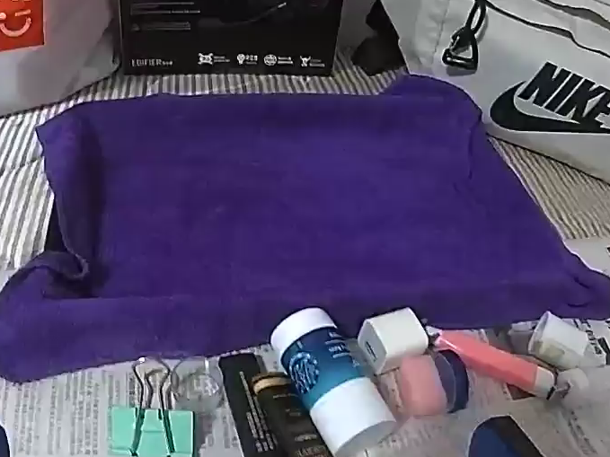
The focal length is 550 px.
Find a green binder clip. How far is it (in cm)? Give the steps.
Location: (150, 431)
Endpoints: (110, 409), (179, 409)
Apparent size = 179 - 110 = 69 px
Actual size ≈ 3.5 cm
Distance = focal length · actual size / apparent size = 550 · 3.5 / 69 = 27.9 cm
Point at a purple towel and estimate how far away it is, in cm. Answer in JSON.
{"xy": [205, 216], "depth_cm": 37.7}
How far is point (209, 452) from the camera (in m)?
0.268
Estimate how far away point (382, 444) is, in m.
0.274
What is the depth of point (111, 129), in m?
0.415
